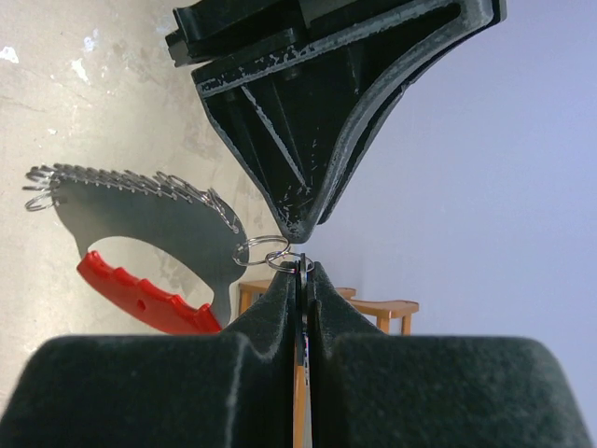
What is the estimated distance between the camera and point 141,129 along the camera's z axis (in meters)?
0.519

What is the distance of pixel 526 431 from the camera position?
2.9 centimetres

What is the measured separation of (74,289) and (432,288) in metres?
0.566

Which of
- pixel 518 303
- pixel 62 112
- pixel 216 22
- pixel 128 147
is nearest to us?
pixel 216 22

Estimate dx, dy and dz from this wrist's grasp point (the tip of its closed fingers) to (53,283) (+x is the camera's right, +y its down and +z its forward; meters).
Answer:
(-0.304, 0.050, 0.290)

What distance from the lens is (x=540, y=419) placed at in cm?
2.9

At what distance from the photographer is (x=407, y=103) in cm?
71.7

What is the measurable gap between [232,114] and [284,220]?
0.166ft

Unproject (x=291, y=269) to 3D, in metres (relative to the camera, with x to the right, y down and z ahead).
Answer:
(-0.005, 0.014, 0.130)

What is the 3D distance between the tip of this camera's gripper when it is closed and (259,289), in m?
0.506

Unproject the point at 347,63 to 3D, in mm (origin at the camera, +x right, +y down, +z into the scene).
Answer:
(13, -51, 113)

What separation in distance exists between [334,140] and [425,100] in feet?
2.111

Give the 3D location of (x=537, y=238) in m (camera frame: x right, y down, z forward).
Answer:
(0.372, 0.015, 0.578)

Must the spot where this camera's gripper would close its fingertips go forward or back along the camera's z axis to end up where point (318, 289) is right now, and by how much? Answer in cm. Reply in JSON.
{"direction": "back", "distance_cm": 4.2}

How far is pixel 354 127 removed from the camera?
0.407ft

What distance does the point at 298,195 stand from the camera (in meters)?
0.155

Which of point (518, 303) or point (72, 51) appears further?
point (518, 303)

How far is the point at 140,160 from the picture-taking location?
0.520 m

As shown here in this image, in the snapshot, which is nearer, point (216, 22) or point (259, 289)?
point (216, 22)

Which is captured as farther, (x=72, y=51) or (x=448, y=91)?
(x=448, y=91)

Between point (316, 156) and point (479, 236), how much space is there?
0.573 metres

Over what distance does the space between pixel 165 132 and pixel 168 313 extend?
432 millimetres

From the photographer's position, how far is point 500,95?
2.043 ft

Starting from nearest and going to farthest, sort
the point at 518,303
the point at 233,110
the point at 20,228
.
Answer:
the point at 233,110, the point at 20,228, the point at 518,303

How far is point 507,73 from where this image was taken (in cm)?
61.8

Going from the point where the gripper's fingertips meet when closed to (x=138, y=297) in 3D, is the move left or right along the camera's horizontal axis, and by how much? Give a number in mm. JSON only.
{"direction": "left", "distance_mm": 86}

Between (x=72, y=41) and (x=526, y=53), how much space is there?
67.7 centimetres
